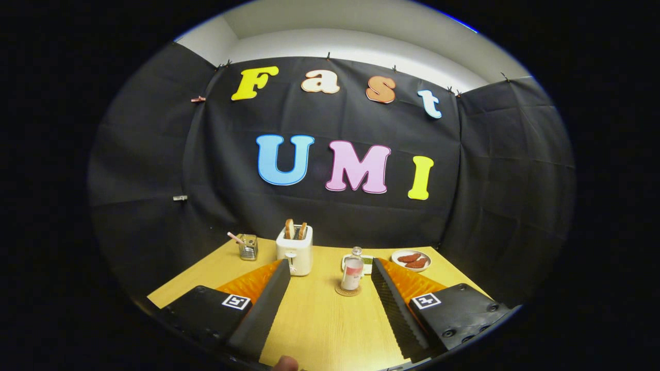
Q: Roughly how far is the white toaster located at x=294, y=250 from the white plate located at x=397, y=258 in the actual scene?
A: 0.476 metres
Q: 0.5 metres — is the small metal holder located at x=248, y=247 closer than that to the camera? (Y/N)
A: N
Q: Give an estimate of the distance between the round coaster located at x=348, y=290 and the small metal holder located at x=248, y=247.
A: roughly 0.430 metres
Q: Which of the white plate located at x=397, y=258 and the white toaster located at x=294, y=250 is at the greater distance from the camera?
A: The white plate, by depth.
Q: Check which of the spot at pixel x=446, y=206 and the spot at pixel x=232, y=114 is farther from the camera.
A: I think the spot at pixel x=446, y=206.
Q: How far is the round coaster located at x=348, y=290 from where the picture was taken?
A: About 0.464 metres.
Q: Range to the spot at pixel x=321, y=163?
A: I'd say 0.873 metres.
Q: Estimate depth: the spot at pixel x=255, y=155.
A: I'd estimate 0.822 metres.
